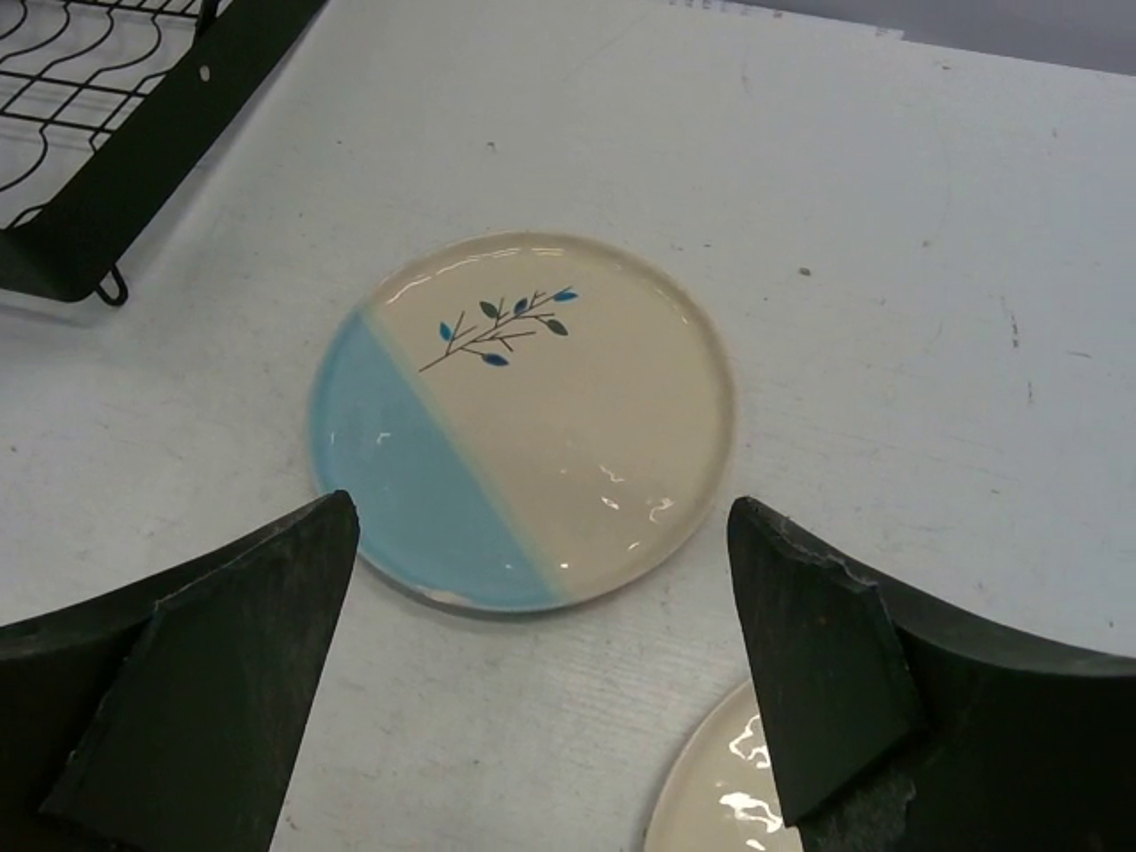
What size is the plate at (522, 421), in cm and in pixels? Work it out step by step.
Real span ≈ 20.4 cm
Edges: (309, 422), (732, 422)
Apparent span = 732 − 309 = 423 px
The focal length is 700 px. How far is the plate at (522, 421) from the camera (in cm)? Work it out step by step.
Depth = focal length × real span ÷ apparent span = 700 × 20.4 ÷ 423 = 33.8 cm
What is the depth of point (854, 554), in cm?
31.2
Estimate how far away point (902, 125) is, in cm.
43.4
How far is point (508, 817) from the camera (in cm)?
26.9
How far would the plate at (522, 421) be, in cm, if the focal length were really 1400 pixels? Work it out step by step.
Depth = focal length × real span ÷ apparent span = 1400 × 20.4 ÷ 423 = 67.5 cm
